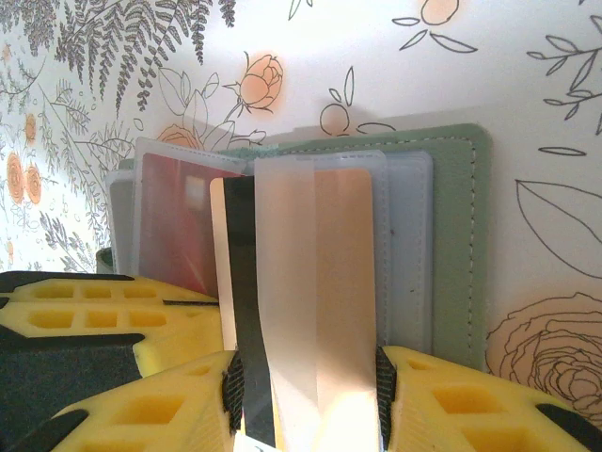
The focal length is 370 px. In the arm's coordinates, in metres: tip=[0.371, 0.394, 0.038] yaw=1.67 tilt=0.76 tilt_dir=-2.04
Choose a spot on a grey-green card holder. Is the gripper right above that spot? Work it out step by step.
Grey-green card holder: at (456, 236)
Where the gripper would land: (313, 362)
Gap right in the picture: about 0.031 m
Gap up in the picture: about 0.033 m
Picture right, in the arm's axes = (cos(yaw), sin(yaw)) = (cos(1.67), sin(1.67)) = (-0.099, 0.995)
Picture up, in the arm's axes = (-sin(yaw), cos(yaw)) = (-0.995, -0.099)
Move = gap right * picture right + gap up * picture up = 0.031 * (-0.099, 0.995) + 0.033 * (-0.995, -0.099) = (-0.036, 0.028) m
Target = tip + move = (0.371, 0.394) + (-0.036, 0.028) = (0.335, 0.422) m
Distance to move = sqrt((-0.036)^2 + 0.028^2) = 0.046 m
Lined up (within 0.02 m)? 0.046 >= 0.02, so no
